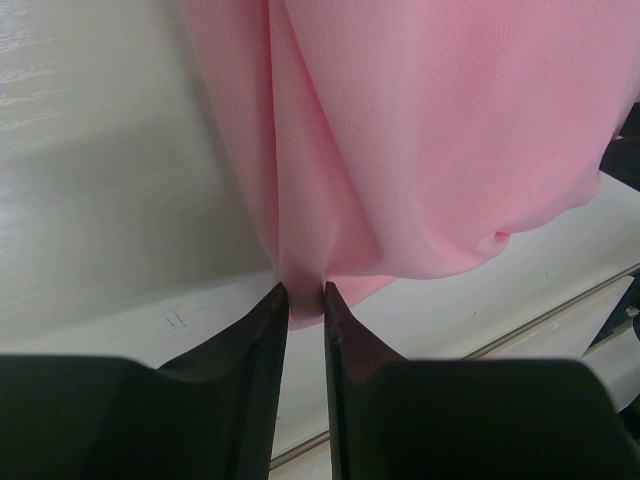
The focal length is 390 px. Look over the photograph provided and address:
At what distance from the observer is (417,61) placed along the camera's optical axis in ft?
0.396

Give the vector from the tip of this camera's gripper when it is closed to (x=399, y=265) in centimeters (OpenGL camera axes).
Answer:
(3.7, 0.8, -0.5)

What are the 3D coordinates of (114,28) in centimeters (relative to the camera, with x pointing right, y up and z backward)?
(-4.9, 5.1, -9.2)

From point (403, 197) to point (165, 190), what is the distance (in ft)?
0.257

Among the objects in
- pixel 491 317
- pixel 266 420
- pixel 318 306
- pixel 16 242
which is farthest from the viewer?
pixel 491 317

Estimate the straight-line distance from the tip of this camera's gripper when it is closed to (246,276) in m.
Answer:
0.024

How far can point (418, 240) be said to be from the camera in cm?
15.2

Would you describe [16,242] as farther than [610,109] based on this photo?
No

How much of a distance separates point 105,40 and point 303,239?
0.078 metres

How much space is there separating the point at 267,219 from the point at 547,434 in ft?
0.375

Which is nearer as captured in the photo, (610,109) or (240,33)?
(240,33)

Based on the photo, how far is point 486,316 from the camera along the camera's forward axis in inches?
10.84

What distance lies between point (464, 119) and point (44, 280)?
15.0 centimetres

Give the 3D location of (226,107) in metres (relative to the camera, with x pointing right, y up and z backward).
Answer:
(-0.027, 0.039, -0.111)

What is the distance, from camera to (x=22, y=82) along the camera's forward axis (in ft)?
0.295

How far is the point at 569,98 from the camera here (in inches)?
6.17

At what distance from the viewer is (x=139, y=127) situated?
4.19 inches

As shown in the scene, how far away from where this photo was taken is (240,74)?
10.7 cm

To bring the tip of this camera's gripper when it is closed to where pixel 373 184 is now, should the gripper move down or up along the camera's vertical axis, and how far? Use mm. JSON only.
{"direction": "up", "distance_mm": 36}

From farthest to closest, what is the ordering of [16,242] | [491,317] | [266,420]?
1. [491,317]
2. [16,242]
3. [266,420]

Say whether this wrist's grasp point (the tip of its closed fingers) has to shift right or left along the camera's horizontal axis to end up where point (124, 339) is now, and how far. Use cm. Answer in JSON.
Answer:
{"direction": "left", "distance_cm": 6.7}

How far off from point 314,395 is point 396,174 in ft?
0.502

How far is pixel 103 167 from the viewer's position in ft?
0.355

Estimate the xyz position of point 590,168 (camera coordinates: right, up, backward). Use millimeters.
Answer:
(125, 35, -179)

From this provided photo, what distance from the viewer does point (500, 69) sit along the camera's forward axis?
13.9 cm

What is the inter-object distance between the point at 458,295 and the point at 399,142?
0.143m

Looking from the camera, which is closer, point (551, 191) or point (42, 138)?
point (42, 138)
